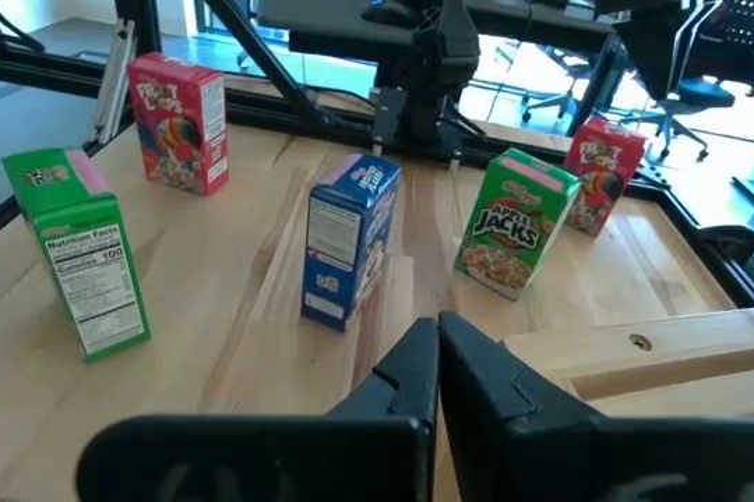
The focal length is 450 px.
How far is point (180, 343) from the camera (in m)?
0.329
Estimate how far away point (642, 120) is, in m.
3.253
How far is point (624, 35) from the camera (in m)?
0.368
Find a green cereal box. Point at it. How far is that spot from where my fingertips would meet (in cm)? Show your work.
Where the fingertips would meet: at (440, 328), depth ≈ 10.9 cm
Green cereal box: at (529, 190), depth ≈ 37.5 cm
Forward = object depth - fingertip depth = 37.5 - 10.9 = 26.6 cm
Right of the fingertips ≈ 10.0 cm
Down from the fingertips ≈ -6.9 cm
Straight-line distance = √(forward² + right² + down²) = √(26.6² + 10.0² + (-6.9)²) = 29.2 cm
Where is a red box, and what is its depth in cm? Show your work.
Location: (175, 85)
Opposite edges: (174, 59), (181, 187)
Span in the image = √((181 - 174)² + (187 - 59)²) = 128 px
Real span ≈ 12.4 cm
Depth = focal length × real span / span in the image = 450 × 12.4 / 128 = 43.6 cm
